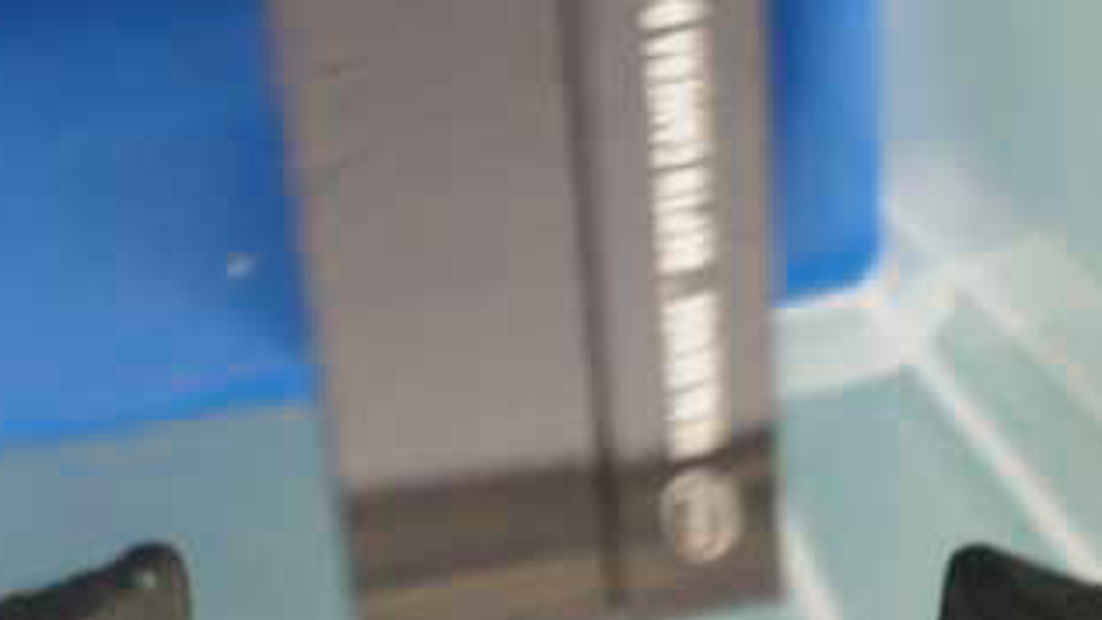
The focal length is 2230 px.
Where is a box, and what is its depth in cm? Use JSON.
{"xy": [533, 152], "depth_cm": 23.7}
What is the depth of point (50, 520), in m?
0.362
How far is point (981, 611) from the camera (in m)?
0.154
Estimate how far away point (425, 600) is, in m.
0.257
